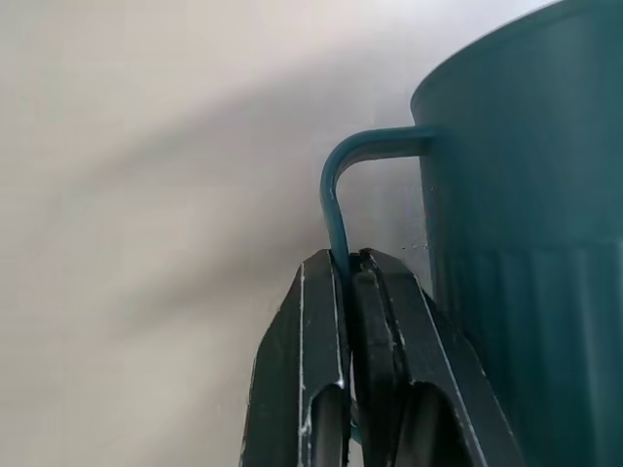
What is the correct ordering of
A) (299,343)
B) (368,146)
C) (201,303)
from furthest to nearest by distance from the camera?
(201,303) → (368,146) → (299,343)

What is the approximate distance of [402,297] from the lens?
6.9 centimetres

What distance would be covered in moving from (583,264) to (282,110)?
0.10 metres

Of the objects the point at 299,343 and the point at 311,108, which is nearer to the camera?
the point at 299,343

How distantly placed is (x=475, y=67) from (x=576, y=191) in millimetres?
29

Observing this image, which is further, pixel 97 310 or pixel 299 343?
pixel 97 310

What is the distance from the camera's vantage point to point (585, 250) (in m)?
0.06

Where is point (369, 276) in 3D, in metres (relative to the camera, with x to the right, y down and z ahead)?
(0.013, 0.009, 0.076)

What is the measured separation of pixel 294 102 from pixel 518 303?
0.10 meters

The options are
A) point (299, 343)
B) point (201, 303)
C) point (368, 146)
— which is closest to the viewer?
point (299, 343)

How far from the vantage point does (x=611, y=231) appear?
6.2 centimetres

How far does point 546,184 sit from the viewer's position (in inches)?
2.61

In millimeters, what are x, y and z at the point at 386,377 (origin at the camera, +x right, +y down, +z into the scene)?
(13, 23, 60)

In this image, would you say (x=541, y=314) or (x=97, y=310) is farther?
(x=97, y=310)

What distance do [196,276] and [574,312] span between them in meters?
0.10

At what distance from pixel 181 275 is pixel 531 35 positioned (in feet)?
0.34

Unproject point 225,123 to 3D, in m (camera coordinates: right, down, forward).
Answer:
(-0.027, -0.037, 0.130)

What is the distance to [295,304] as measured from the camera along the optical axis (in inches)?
2.68

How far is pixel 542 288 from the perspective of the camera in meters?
0.07

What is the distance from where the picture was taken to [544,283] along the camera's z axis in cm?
6.6

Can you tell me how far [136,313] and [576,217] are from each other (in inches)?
4.37

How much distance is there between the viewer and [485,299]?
2.79 inches

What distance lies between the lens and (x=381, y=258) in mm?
82
